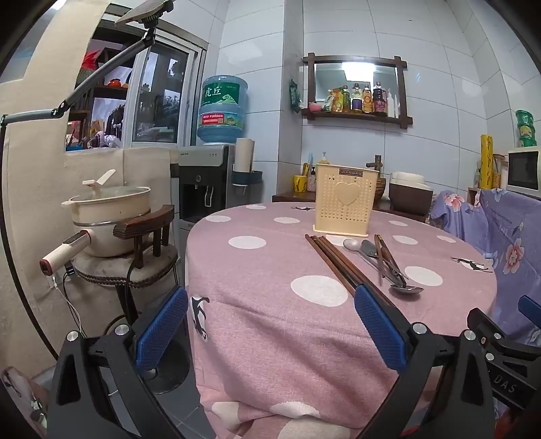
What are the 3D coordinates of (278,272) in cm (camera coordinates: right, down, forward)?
(1.0, 6.3, 28.1)

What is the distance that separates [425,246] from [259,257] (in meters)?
0.393

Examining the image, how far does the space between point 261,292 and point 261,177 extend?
3.294 ft

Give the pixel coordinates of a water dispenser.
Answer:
[210, 175]

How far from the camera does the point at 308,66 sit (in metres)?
1.200

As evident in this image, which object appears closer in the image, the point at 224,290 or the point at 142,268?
the point at 224,290

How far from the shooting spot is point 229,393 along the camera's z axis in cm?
17.8

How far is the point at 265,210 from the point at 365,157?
3.174 ft

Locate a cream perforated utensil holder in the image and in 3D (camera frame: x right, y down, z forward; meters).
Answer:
[346, 199], at (0.165, -0.060, 0.433)

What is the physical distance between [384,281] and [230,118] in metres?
1.016

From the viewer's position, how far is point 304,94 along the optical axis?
1.293 metres

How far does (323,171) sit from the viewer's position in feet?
1.400

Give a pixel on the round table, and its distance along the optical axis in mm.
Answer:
[271, 270], 285 mm

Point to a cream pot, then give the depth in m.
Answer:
(108,209), 0.413 m

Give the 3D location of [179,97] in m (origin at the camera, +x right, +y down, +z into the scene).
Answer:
(-0.566, -0.799, 1.005)

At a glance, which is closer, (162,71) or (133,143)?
(133,143)

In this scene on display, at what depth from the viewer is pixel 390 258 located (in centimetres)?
31.0

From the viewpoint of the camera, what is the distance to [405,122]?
3.340 ft

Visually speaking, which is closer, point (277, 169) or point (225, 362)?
point (225, 362)

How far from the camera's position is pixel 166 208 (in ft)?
1.885

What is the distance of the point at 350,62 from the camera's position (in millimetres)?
1072
